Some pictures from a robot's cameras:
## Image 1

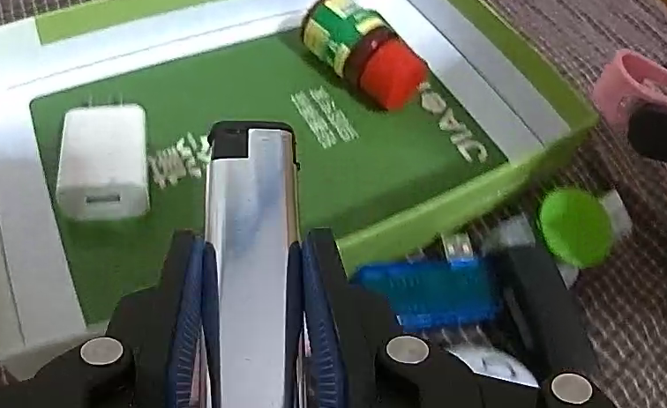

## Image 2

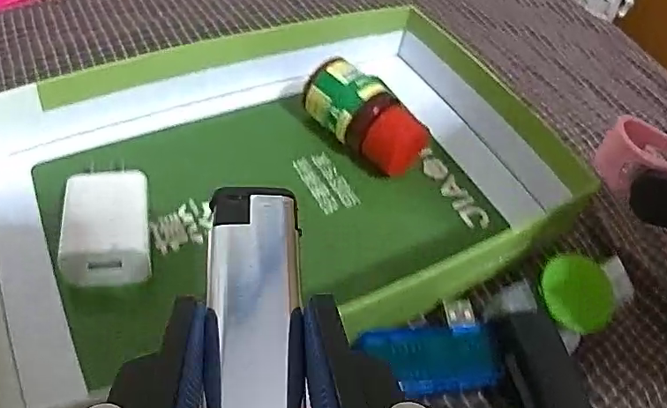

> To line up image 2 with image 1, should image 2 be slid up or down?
up
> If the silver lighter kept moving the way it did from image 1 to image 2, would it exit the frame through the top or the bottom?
the bottom
